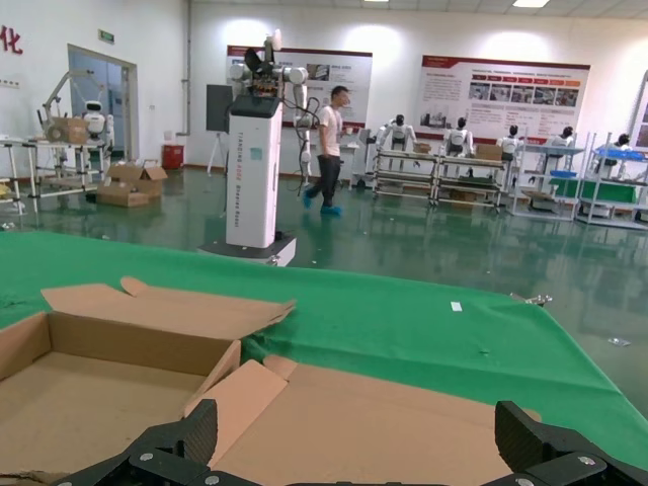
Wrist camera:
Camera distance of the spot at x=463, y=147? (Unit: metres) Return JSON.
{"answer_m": 6.222}
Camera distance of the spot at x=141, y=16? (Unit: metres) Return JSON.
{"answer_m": 5.874}
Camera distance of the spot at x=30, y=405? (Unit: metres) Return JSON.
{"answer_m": 0.386}
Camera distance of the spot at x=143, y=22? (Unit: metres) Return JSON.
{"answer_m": 5.906}
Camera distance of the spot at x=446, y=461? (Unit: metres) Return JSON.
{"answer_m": 0.343}
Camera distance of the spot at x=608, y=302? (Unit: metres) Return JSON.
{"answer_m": 2.895}
